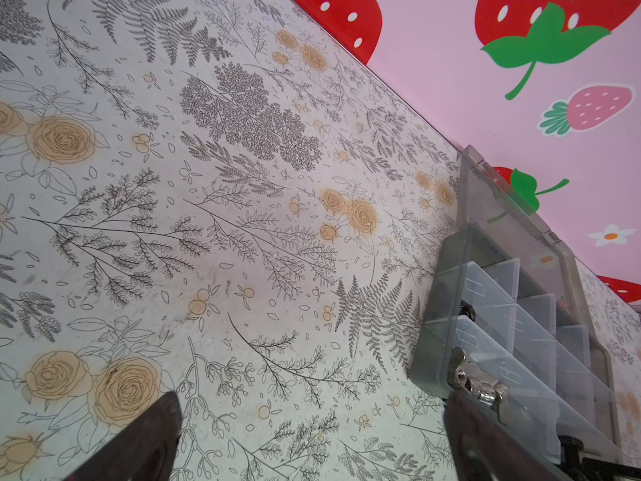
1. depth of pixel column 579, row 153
0.462 m
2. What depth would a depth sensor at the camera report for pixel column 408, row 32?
0.416 m
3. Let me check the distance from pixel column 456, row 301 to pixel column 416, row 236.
0.102 m
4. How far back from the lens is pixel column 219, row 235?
0.239 m
